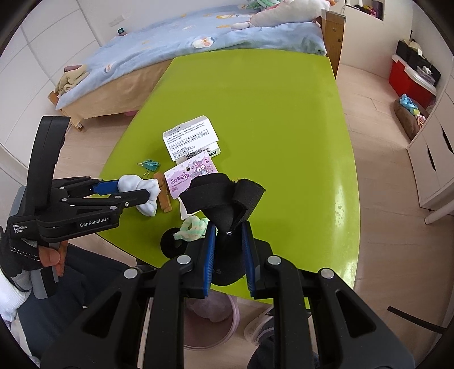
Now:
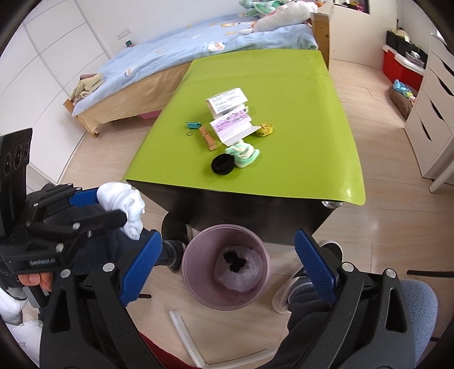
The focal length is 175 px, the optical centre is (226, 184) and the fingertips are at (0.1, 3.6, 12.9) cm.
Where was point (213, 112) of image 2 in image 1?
[171, 154]
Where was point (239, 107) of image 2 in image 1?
[205, 151]
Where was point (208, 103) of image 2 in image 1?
[164, 140]
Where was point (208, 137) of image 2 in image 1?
[163, 192]
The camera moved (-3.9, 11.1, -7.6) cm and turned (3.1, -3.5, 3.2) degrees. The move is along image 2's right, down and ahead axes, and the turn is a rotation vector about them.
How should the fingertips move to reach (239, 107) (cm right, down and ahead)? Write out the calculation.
Match in image 1: (205, 151)
Lens distortion: too large to triangulate
Depth by eye ≈ 30.1 cm
Right of the camera ≈ 2.4 cm
Down from the camera ≈ -14.1 cm
Offset = (right, down, depth) - fingertips = (2.4, -14.1, 30.1) - (0.1, 3.6, 12.9) = (2.3, -17.7, 17.2) cm
Would closing now pinch that exact spot? no
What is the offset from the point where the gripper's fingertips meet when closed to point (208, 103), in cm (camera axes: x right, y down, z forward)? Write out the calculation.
Match in image 1: (164, 140)
Lens distortion: too large to triangulate
Depth by eye ≈ 31.0 cm
Right of the camera ≈ -3.6 cm
Down from the camera ≈ -15.6 cm
Offset = (right, down, depth) - fingertips = (-3.6, -15.6, 31.0) - (0.1, 3.6, 12.9) = (-3.7, -19.2, 18.1) cm
Would closing now pinch that exact spot? no
